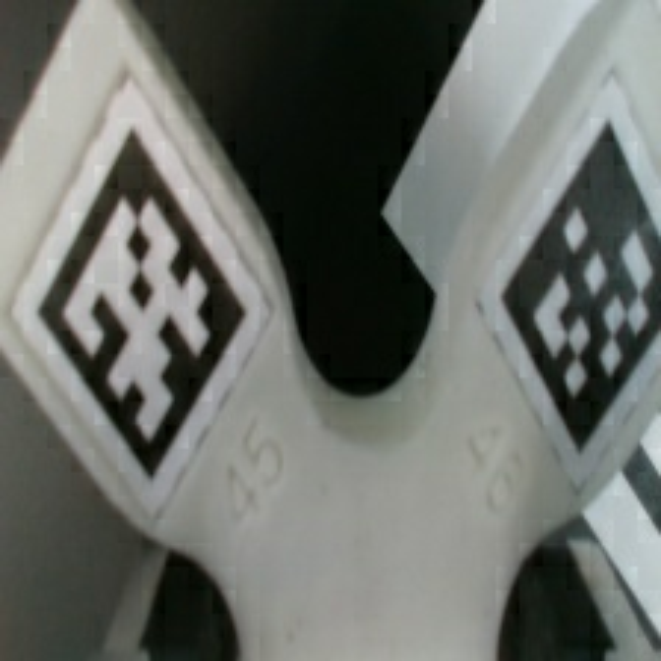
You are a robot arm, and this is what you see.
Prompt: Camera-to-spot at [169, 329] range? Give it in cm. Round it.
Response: Approximately 6 cm.

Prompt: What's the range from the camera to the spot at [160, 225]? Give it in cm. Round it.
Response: Depth: 6 cm.

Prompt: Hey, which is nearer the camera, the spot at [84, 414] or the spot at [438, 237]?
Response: The spot at [84, 414] is nearer the lens.

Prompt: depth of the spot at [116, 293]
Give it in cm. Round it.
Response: 6 cm, roughly.

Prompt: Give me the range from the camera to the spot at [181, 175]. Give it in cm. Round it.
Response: The spot at [181, 175] sits about 6 cm away.

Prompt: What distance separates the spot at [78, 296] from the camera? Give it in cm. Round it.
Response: 6 cm or so.

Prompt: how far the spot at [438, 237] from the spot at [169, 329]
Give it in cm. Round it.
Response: About 7 cm, straight-line.

